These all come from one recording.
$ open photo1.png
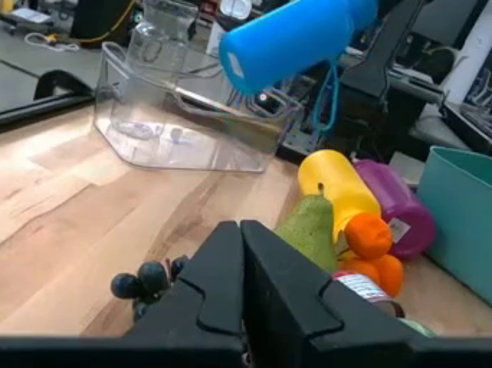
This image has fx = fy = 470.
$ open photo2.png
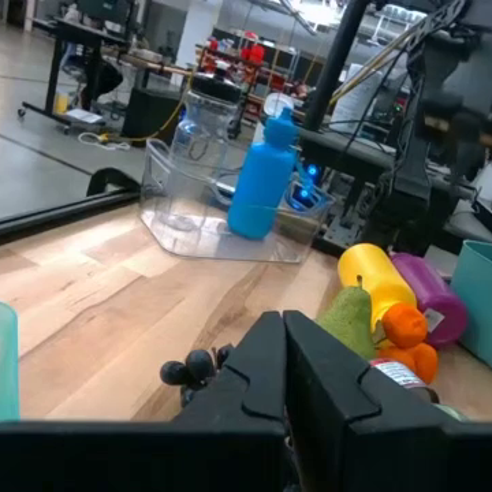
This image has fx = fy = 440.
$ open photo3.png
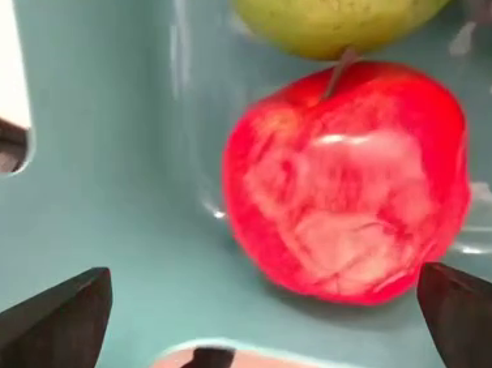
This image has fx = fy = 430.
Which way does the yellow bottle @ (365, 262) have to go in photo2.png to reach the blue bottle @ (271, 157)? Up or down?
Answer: Up.
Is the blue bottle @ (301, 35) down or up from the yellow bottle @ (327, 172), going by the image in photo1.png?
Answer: Up.
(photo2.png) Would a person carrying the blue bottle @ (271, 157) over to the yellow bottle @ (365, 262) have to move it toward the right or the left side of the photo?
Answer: Right.
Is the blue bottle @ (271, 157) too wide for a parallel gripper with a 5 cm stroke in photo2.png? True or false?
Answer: True.
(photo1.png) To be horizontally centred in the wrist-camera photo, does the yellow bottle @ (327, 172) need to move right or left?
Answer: Left.
